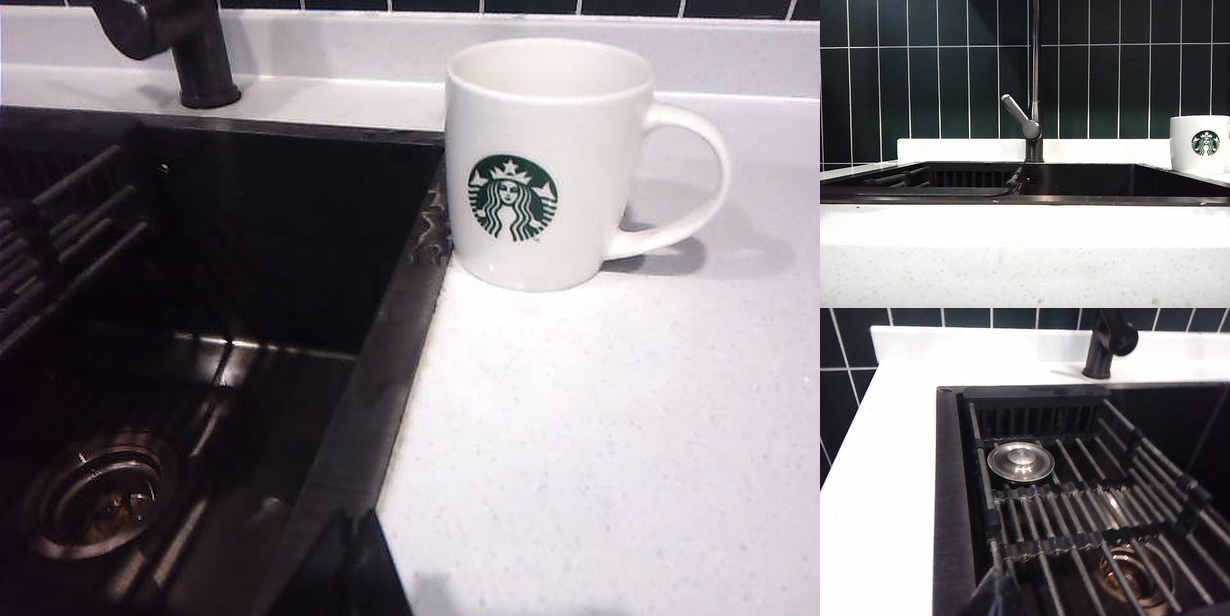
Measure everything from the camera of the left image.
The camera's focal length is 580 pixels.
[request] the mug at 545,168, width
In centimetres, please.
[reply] about 11.4 cm
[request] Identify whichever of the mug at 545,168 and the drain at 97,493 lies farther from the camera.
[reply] the drain
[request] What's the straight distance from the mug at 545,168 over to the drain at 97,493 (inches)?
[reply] about 16.5 in
